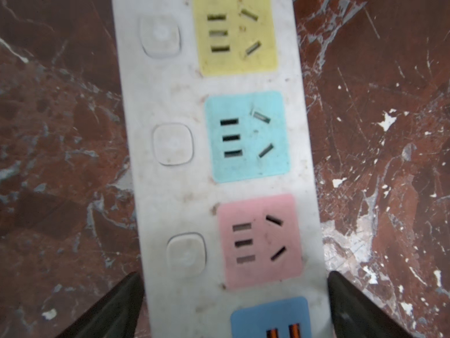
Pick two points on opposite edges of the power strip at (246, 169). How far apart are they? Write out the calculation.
Physical size ≈ 7.6 cm
Endpoints: (133, 183), (311, 162)
Size in the image = √((311 − 133)² + (183 − 162)²) = 179 px
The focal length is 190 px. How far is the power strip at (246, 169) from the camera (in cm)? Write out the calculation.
Depth = focal length × physical size / size in the image = 190 × 7.6 / 179 = 8.1 cm
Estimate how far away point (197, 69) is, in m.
0.082
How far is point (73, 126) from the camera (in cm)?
10.4
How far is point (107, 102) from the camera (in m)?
0.106
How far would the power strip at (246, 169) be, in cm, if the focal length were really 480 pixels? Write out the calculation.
Depth = focal length × physical size / size in the image = 480 × 7.6 / 179 = 20.4 cm
